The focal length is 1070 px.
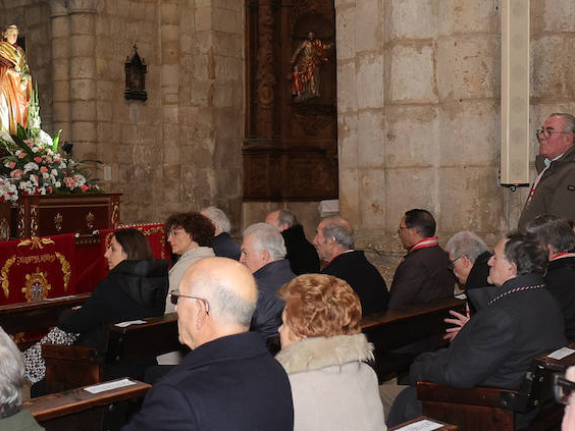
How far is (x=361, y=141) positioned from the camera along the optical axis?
6.97 m

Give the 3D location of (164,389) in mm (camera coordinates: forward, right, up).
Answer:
(2631, -307, -436)

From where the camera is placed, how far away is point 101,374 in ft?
16.4

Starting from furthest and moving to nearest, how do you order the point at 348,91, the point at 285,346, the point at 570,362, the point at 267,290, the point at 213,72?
the point at 213,72, the point at 348,91, the point at 267,290, the point at 570,362, the point at 285,346

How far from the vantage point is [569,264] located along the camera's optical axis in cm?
493

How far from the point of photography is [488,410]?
425cm

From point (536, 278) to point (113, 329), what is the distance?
1951mm

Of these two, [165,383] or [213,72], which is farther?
[213,72]

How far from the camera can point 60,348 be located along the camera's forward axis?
5108 mm

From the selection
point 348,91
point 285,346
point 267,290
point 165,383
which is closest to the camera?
point 165,383

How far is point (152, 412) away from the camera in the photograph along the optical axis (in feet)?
8.62

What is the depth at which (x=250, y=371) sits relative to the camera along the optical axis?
2.74m

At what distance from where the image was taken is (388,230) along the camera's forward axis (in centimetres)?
686

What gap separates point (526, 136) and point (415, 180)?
703 millimetres

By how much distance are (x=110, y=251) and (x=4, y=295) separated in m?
2.61

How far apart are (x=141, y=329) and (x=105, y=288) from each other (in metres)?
0.52

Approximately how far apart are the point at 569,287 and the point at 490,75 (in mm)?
1983

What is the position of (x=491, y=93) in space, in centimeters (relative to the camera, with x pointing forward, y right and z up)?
(655, 121, 72)

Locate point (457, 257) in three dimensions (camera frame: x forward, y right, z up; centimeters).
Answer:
(570, 89, -22)

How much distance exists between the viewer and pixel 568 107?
6745mm

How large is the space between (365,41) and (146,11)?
7.57 m

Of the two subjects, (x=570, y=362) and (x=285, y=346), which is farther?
(x=570, y=362)
